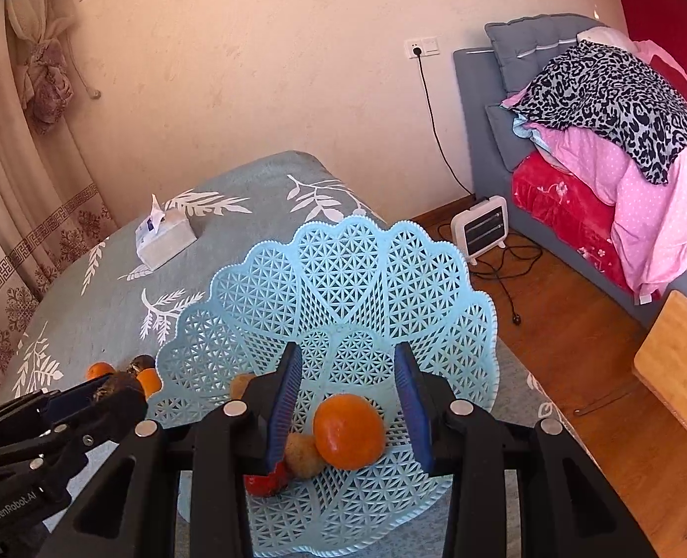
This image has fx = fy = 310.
the orange at (x=349, y=431) distance to camera ... 13.4 centimetres
Distance (the spot at pixel (x=329, y=277), the orange at (x=349, y=431)) ... 12.6 centimetres
distance from camera to the spot at pixel (x=560, y=187) ... 93.6 centimetres
the spot at pixel (x=118, y=121) range from camera ... 84.7 centimetres
the spot at pixel (x=509, y=135) z-depth ... 109.3 centimetres
the spot at pixel (x=578, y=391) camera depth ... 72.4 centimetres
closer to camera (the spot at pixel (x=329, y=277) vs the spot at pixel (x=604, y=280)) ... the spot at pixel (x=329, y=277)
camera depth of the spot at pixel (x=503, y=259) ... 124.3 centimetres
